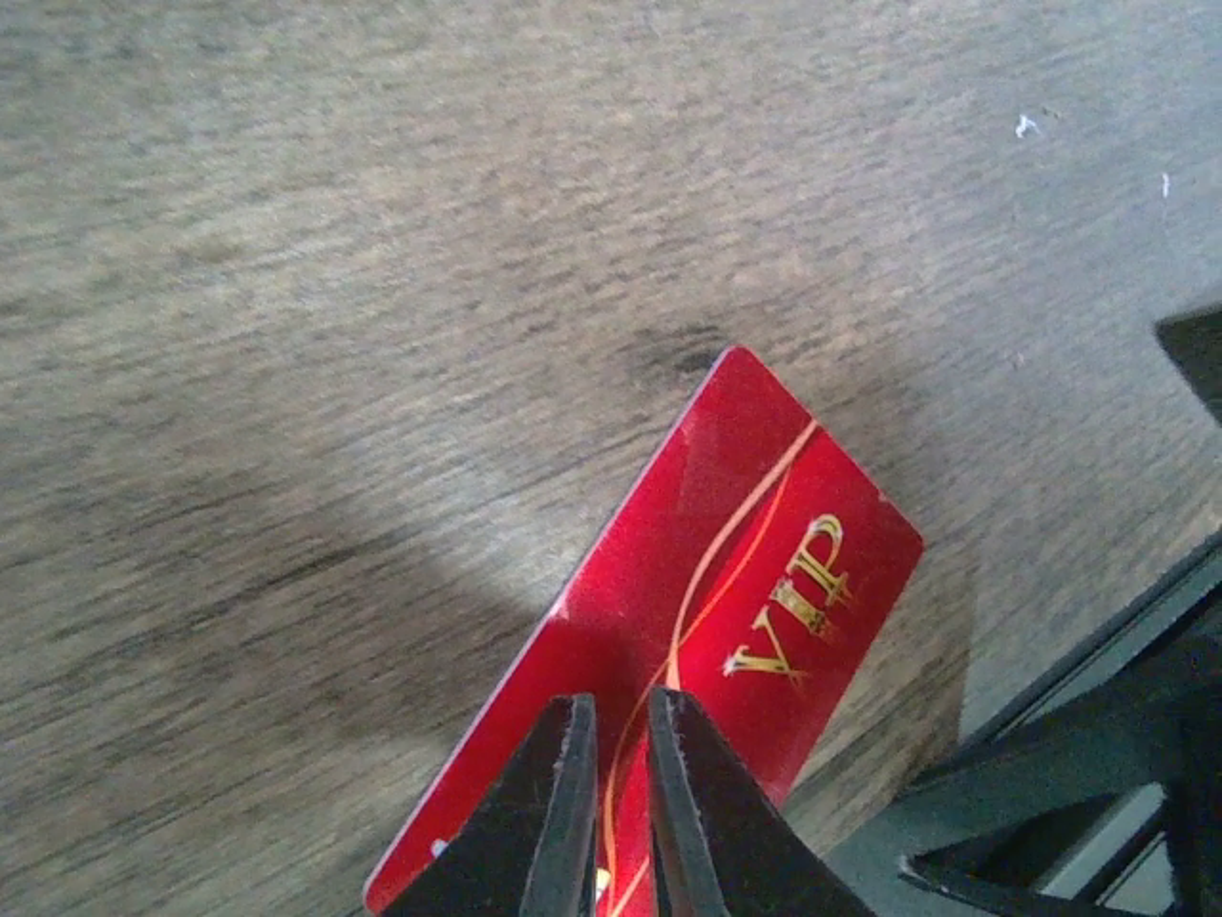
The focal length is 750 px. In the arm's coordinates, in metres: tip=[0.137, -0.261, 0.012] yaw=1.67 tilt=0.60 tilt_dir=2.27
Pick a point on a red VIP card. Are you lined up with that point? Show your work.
Red VIP card: pixel (739, 583)
Spot straight below the gripper: (604, 721)
Offset right in the picture: about 0.024 m
Offset up in the picture: about 0.015 m
Picture right, in the arm's axes = (cos(yaw), sin(yaw)) = (cos(1.67), sin(1.67)) = (-0.099, 0.995)
Picture up, in the arm's axes = (-sin(yaw), cos(yaw)) = (-0.995, -0.099)
Move = offset right * picture right + offset up * picture up = 0.024 * (-0.099, 0.995) + 0.015 * (-0.995, -0.099) = (-0.017, 0.022) m
New position = tip + move = (0.137, -0.261) + (-0.017, 0.022) = (0.120, -0.239) m
Distance to move = sqrt((-0.017)^2 + 0.022^2) = 0.028 m
Lined up (within 0.02 m)? 0.028 >= 0.02, so no
